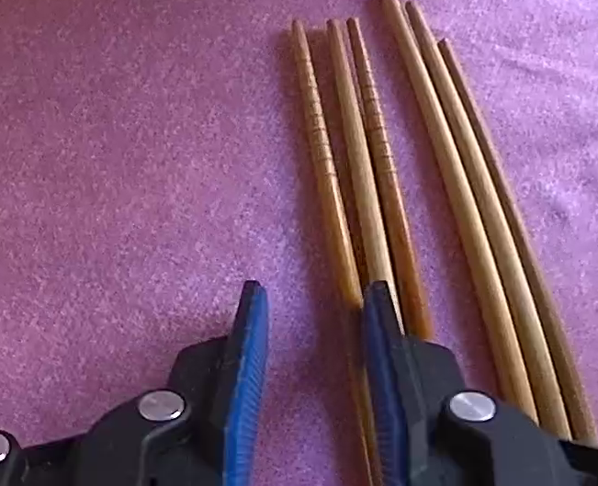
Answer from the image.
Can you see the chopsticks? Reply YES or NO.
YES
